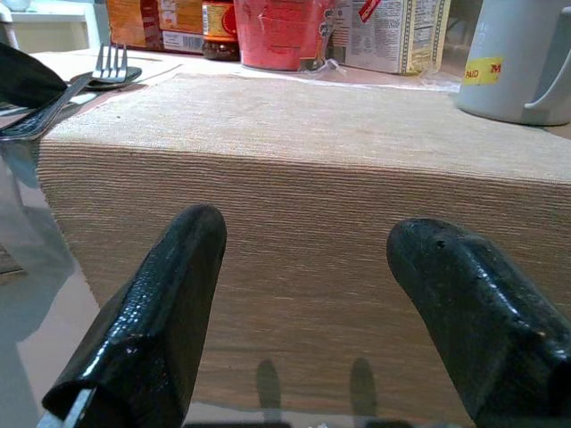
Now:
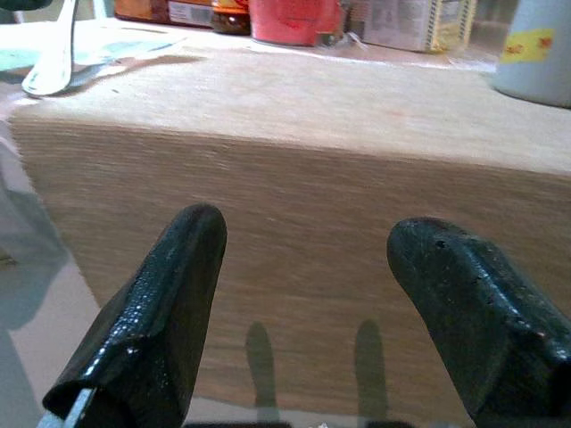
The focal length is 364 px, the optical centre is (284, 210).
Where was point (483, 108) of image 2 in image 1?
[444, 125]
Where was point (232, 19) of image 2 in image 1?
[222, 46]
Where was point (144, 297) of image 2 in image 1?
on the gripper
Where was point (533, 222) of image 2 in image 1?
[482, 222]
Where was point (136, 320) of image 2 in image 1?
on the gripper
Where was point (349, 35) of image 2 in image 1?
[329, 61]
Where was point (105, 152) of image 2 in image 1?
[112, 171]
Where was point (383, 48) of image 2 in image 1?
[362, 71]
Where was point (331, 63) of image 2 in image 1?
[313, 87]
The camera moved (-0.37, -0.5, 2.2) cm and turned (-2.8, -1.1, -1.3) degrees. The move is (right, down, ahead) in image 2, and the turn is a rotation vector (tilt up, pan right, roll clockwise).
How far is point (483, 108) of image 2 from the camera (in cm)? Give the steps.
Match in image 1: (444, 125)
Lens distortion: small
With the camera's turn undone = (444, 125) rotated by (2.8, 1.1, 1.3) degrees = (457, 109)
Parallax in x = 457 - 483 = -26 px
Pixels from centre = 457 - 284 = 173 px
Depth = (focal length * move right - pixels from centre * move ahead) / parallax = (364 * (-0.37) - 173 * 2.2) / (-26) = (-134.68 - 380.6) / (-26) = -515.28 / (-26) = 19.8 cm
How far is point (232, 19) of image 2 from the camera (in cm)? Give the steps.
Match in image 1: (222, 46)
Lens distortion: small
With the camera's turn undone = (222, 46) rotated by (2.8, 1.1, 1.3) degrees = (232, 23)
Parallax in y = 23 - 19 = 4 px, too small to triangulate
Depth ~ 44.4 cm
